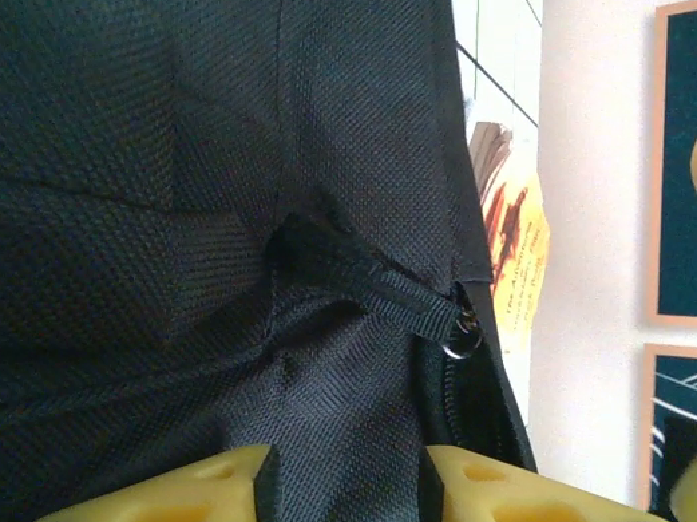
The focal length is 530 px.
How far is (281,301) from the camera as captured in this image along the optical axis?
10.5 centimetres

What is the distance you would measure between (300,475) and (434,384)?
0.038 metres

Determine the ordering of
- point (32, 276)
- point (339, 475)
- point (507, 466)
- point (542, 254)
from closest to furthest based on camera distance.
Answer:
point (32, 276)
point (507, 466)
point (339, 475)
point (542, 254)

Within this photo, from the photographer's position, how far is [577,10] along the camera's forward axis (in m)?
0.594

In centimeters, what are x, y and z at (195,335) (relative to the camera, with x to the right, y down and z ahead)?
(-2.5, 1.2, 8.7)

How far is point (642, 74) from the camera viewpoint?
22.11 inches

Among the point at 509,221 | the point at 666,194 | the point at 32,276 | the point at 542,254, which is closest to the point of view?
the point at 32,276

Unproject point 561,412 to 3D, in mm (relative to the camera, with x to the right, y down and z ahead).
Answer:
(241, 172, 594)

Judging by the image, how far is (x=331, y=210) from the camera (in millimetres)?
117

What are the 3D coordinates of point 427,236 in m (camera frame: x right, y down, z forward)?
(0.018, -0.006, 0.120)

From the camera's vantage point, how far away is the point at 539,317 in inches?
23.83

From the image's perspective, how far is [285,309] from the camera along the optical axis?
0.347ft

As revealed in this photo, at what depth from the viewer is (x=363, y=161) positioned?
0.118 m

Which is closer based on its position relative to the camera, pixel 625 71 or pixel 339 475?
pixel 339 475

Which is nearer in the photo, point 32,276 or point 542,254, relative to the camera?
point 32,276

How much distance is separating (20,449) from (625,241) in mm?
606

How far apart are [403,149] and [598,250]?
52.6 centimetres

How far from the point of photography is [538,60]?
0.526 metres

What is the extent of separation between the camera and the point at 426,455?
0.090 meters

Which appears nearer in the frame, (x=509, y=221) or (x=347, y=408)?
(x=347, y=408)

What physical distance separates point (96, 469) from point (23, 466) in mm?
11

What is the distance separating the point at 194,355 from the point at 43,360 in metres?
0.025

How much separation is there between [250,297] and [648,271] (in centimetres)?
56.6
